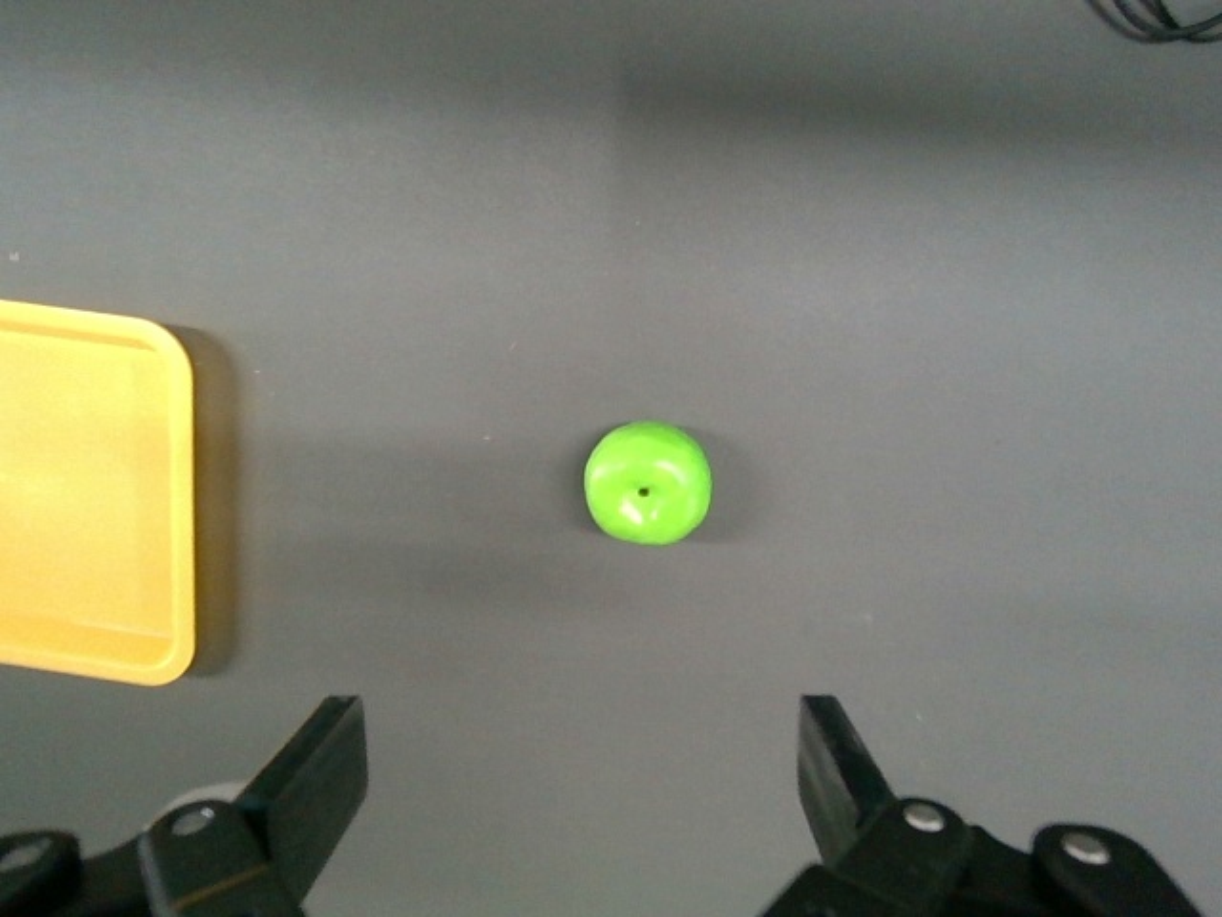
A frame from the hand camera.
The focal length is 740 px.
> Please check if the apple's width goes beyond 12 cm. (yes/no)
no
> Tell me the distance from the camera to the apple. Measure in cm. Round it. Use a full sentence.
The estimated depth of the apple from the camera is 43 cm.
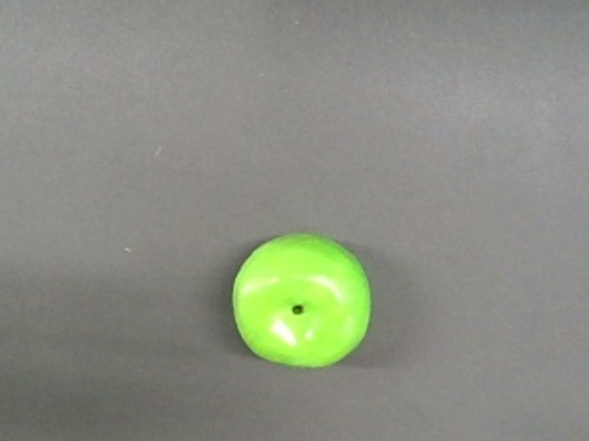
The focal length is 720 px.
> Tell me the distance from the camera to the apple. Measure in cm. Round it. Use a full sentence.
The estimated depth of the apple from the camera is 38 cm.
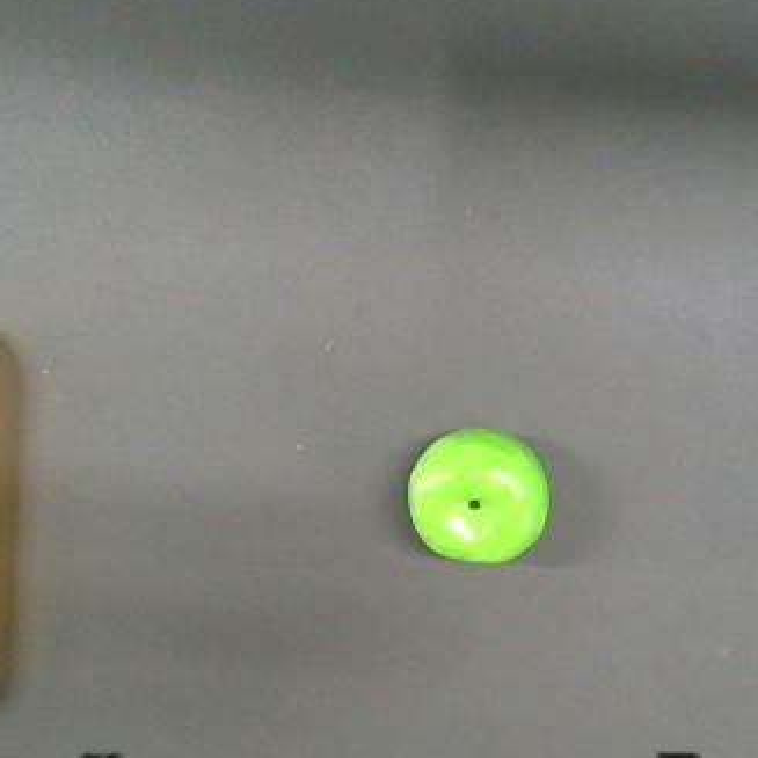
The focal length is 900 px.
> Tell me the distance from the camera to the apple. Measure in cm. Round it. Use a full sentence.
The estimated depth of the apple from the camera is 47 cm.
